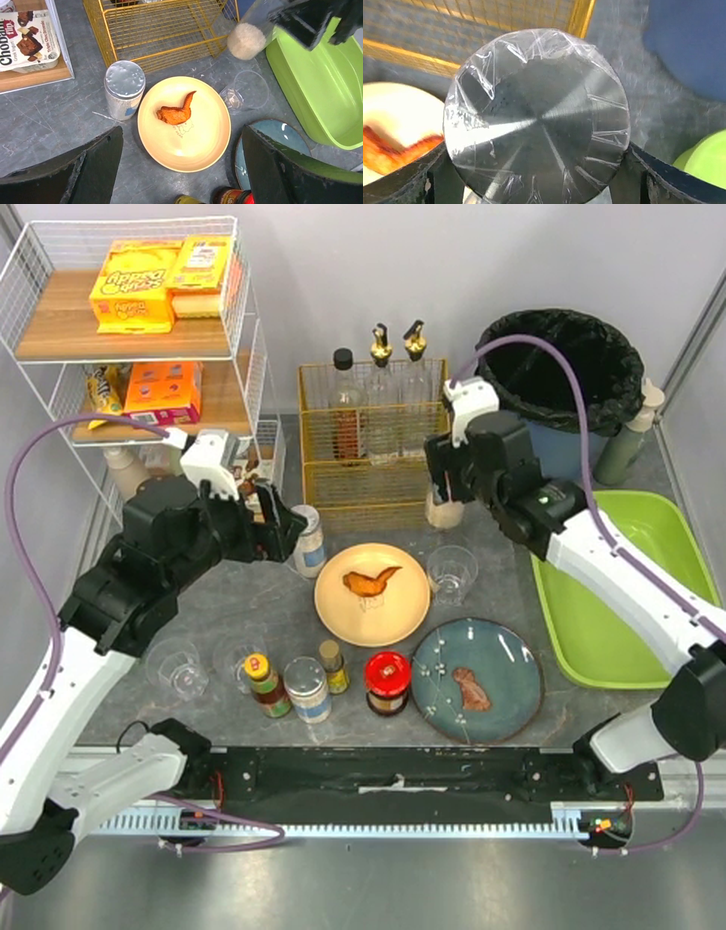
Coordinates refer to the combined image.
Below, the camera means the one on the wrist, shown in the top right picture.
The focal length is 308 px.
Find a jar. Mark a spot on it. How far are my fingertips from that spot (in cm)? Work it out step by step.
Where the fingertips would meet: at (536, 138), depth ≈ 14.9 cm
Jar: at (536, 119), depth ≈ 10.8 cm
Forward = object depth − fingertip depth = 10.8 − 14.9 = -4.1 cm
Right of the fingertips ≈ 0.1 cm
Down from the fingertips ≈ -1.2 cm
Straight-line distance = √(forward² + right² + down²) = √((-4.1)² + 0.1² + (-1.2)²) = 4.3 cm
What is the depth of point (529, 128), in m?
0.108
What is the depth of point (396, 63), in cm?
34.9
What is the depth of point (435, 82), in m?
0.349
